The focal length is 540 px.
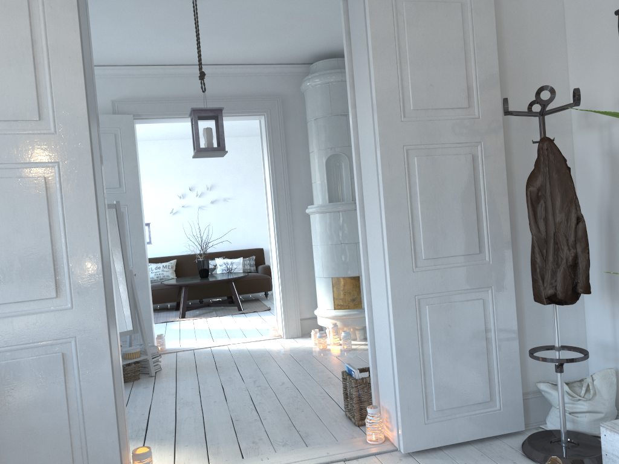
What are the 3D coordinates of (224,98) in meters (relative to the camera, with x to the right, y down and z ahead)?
(-0.85, -1.43, 5.37)

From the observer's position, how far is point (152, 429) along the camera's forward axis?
3.23 m

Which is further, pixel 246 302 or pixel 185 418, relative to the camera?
pixel 246 302

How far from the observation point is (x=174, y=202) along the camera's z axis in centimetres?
917

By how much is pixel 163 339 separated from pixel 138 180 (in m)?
1.60

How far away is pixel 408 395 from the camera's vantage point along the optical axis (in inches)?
101

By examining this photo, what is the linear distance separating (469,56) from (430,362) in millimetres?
1508

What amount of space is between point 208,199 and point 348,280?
4823 millimetres

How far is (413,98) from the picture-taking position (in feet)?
8.39

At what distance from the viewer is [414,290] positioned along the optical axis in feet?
8.42

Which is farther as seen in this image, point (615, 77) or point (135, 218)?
point (135, 218)

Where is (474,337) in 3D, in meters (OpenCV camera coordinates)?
(0.81, 0.47, 2.64)

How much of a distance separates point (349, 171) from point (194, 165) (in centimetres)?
479

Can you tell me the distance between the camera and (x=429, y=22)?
257 centimetres

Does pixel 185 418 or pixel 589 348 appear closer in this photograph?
pixel 589 348

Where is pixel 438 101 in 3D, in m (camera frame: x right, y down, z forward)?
(0.62, -0.68, 2.59)

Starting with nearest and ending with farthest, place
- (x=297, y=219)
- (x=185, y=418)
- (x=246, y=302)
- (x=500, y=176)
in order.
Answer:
(x=500, y=176) → (x=185, y=418) → (x=297, y=219) → (x=246, y=302)

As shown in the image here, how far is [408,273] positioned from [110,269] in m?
1.43

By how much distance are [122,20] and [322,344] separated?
313 cm

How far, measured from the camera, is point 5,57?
211cm

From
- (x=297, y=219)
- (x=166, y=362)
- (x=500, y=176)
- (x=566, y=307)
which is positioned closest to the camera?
(x=500, y=176)

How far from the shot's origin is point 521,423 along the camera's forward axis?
2712 millimetres

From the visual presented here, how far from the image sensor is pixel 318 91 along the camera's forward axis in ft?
17.0
